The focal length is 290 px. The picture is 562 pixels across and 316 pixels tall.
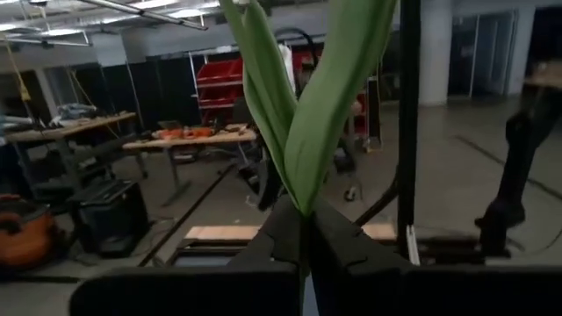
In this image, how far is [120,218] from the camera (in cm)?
248.0

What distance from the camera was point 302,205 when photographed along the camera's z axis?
9.2cm

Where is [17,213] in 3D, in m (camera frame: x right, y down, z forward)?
(-2.280, 0.454, 2.415)

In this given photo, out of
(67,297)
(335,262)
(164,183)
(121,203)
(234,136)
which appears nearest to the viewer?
(335,262)

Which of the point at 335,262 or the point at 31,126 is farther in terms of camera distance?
the point at 31,126

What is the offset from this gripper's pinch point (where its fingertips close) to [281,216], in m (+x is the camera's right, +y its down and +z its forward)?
(-0.011, -0.002, -0.024)

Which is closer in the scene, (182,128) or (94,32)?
(182,128)

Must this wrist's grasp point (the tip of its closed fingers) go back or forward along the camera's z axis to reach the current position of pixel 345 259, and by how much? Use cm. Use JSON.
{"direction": "back", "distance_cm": 4.6}

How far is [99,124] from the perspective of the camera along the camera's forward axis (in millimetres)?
3637

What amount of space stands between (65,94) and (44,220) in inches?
109.26

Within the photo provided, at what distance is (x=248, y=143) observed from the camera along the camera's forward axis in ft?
11.487

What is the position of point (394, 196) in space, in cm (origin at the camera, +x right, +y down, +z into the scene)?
(31.1, 9.8, 78.8)

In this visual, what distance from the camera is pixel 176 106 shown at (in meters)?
4.617

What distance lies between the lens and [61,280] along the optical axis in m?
2.271

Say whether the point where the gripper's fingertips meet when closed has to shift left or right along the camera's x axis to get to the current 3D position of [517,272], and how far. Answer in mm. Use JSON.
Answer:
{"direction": "right", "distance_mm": 19}

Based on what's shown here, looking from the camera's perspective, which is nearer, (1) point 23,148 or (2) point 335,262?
(2) point 335,262

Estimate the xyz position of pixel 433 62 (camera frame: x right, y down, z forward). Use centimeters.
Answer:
(280.8, -183.1, 526.5)

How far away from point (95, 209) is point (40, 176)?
5.719ft

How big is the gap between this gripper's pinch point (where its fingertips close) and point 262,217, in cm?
292.1

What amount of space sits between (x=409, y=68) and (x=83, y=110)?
15.334 feet

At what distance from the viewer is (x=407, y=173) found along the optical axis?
0.745 m

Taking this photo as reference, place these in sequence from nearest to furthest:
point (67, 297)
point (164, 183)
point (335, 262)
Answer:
point (335, 262), point (67, 297), point (164, 183)

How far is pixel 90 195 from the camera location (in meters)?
2.520

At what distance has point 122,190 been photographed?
2.589 metres

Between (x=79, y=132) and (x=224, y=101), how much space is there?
6.491 feet

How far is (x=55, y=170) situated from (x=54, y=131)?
65.1cm

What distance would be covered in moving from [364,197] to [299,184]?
323.4 cm
